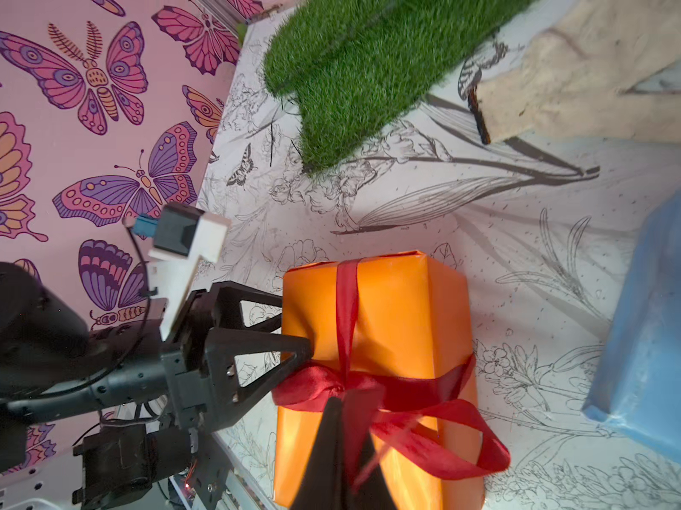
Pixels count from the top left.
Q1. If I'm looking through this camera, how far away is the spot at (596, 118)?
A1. 235 millimeters

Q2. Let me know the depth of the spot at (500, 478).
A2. 239 millimeters

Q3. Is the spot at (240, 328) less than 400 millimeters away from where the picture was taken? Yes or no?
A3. Yes

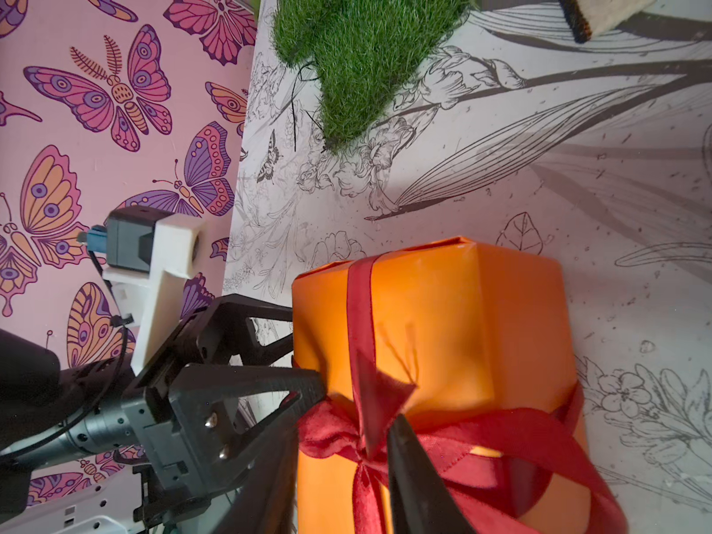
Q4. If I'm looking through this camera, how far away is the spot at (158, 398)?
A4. 158 millimeters

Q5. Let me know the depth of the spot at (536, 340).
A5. 146 millimeters

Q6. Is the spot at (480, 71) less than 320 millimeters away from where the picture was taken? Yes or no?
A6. Yes

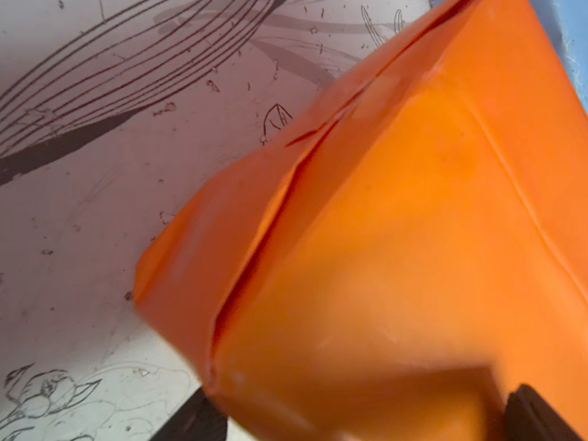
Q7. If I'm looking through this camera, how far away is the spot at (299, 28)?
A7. 202 millimeters

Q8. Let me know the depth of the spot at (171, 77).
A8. 174 millimeters

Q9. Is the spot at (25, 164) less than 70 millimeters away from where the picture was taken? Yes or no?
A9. No

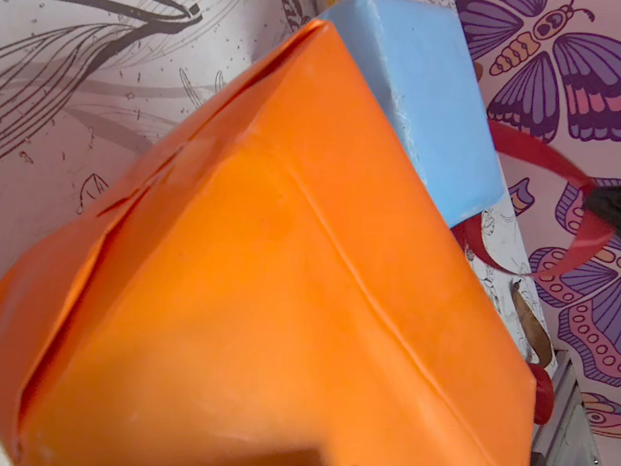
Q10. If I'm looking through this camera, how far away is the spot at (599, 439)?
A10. 680 millimeters

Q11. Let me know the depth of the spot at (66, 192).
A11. 161 millimeters

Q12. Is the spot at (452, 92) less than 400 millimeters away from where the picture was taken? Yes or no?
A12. Yes

